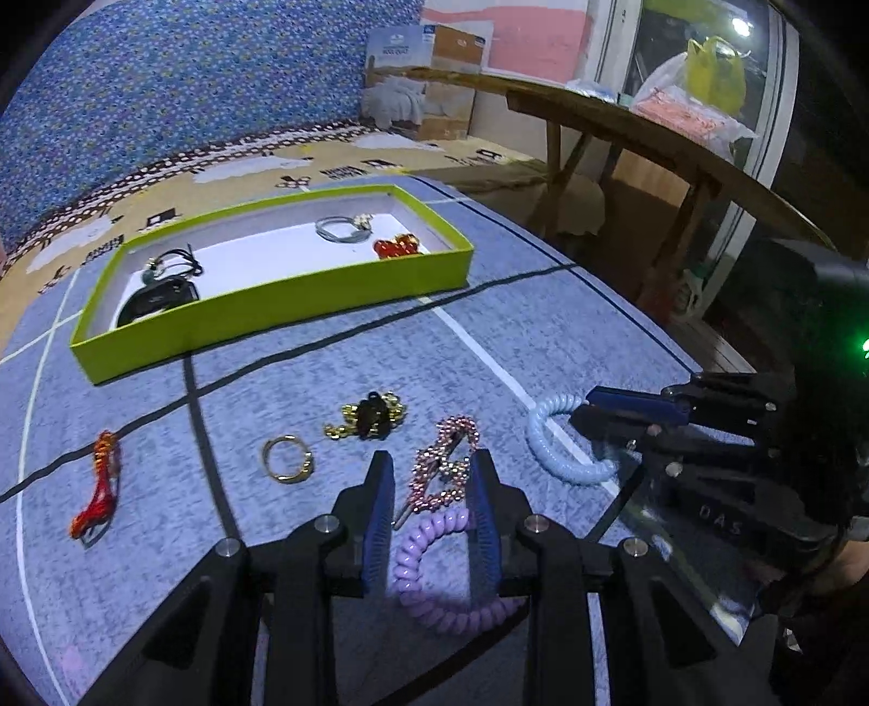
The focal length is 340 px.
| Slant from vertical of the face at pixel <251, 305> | 1 degree |
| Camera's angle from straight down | 46 degrees |
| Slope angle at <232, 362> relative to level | 0 degrees |
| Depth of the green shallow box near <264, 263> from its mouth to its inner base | 2.9 centimeters |
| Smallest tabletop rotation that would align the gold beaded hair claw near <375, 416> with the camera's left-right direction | 22 degrees |
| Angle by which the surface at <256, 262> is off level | 1 degree |
